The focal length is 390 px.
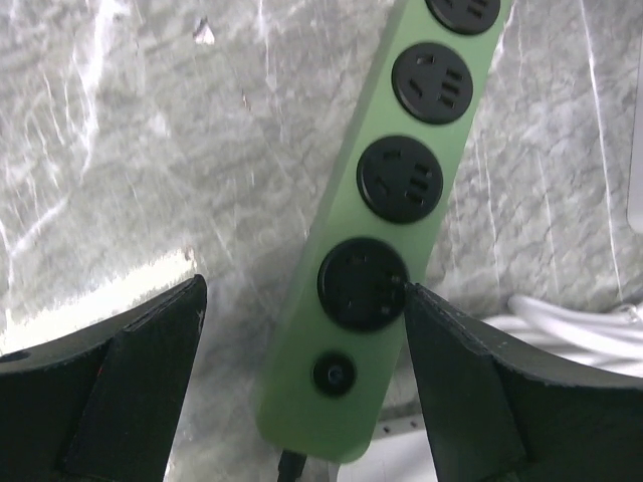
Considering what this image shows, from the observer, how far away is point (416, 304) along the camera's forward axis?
132mm

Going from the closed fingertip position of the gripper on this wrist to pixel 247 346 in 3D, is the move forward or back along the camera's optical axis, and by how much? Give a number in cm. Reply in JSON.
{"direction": "forward", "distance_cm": 1.9}

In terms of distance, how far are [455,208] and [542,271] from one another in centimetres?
5.8

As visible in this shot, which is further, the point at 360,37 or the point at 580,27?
the point at 580,27

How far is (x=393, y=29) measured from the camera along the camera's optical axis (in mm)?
173

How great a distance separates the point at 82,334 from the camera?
0.091 meters

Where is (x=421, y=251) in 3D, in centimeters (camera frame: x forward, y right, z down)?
(15.8, 4.1, 0.3)

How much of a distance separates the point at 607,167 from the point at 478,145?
0.081 m

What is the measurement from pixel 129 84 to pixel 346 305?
0.430 ft

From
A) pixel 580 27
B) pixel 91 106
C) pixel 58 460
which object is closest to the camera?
pixel 58 460

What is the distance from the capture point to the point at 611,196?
215 millimetres

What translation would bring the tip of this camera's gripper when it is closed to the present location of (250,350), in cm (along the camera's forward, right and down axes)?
(1.9, -2.4, 2.8)

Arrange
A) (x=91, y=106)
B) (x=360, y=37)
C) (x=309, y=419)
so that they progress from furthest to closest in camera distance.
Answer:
1. (x=360, y=37)
2. (x=91, y=106)
3. (x=309, y=419)

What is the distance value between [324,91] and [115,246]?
0.379 feet

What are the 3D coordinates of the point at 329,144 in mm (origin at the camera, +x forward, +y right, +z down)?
(184, 4, -46)

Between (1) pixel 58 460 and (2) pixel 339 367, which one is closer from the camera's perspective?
(1) pixel 58 460

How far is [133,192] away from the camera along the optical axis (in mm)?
164

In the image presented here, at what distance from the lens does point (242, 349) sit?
168mm

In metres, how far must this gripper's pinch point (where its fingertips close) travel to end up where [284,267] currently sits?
0.028

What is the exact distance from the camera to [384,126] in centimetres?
15.9

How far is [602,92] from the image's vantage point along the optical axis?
22.0cm

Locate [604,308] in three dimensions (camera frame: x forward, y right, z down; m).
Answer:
(0.208, 0.152, 0.035)

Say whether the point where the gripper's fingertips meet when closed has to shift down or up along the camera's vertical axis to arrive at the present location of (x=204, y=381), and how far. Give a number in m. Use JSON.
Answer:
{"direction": "down", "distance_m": 0.040}

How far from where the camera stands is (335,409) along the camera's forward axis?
0.144 metres

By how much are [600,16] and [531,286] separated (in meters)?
0.164

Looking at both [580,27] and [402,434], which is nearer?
[402,434]

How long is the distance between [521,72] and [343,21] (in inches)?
3.97
